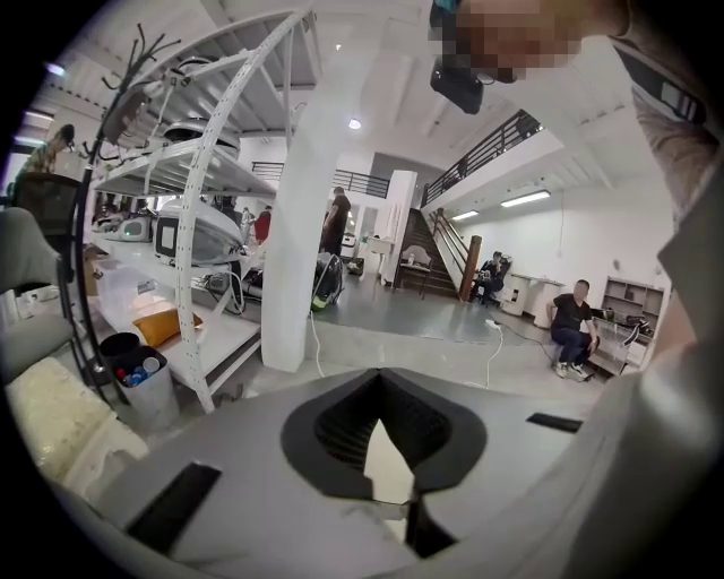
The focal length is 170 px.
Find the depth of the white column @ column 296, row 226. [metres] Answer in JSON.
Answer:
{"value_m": 0.75}
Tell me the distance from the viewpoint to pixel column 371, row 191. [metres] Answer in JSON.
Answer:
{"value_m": 5.52}
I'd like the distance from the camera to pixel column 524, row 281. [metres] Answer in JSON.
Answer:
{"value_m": 2.33}
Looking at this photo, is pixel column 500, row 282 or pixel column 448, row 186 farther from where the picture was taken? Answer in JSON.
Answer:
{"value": "pixel column 448, row 186"}
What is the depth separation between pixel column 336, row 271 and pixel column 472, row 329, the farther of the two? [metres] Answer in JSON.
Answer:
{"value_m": 0.23}
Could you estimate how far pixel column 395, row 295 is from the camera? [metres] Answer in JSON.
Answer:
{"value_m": 2.08}
